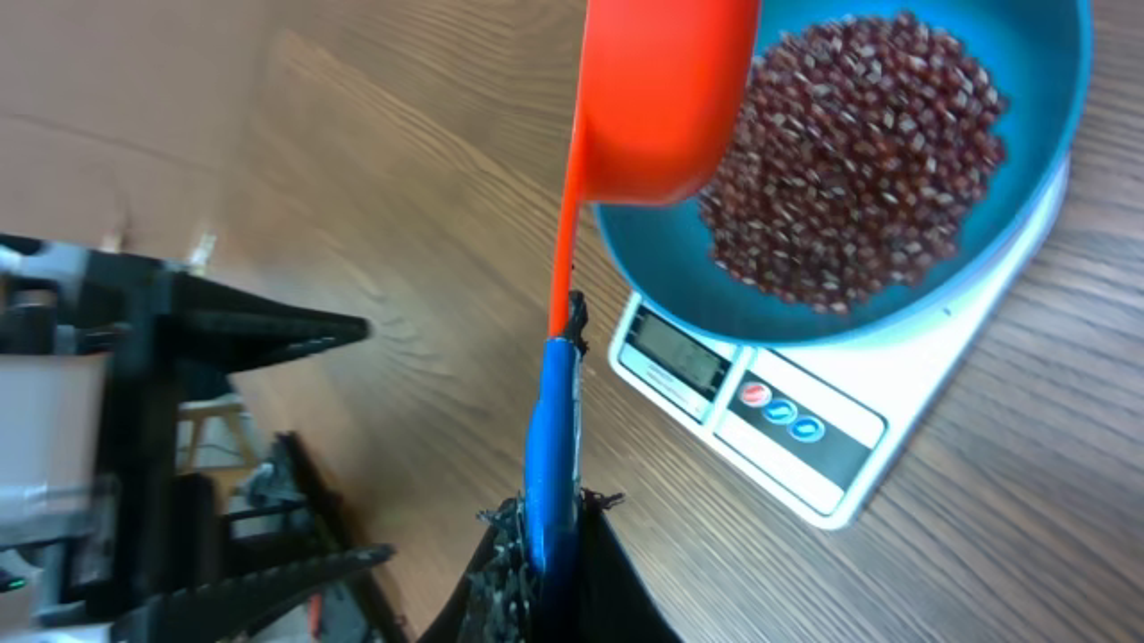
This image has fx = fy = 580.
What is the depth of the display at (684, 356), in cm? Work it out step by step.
Real size ~ 5.0 cm
Endpoints: (640, 328), (713, 376)
Apparent size = sqrt((713 - 640)**2 + (376 - 328)**2) = 87 px
Distance from the camera = focal length * real size / apparent size = 580 * 5.0 / 87 = 33.3 cm
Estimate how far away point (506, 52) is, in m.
0.465
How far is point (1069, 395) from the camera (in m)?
0.223
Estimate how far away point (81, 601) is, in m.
0.183
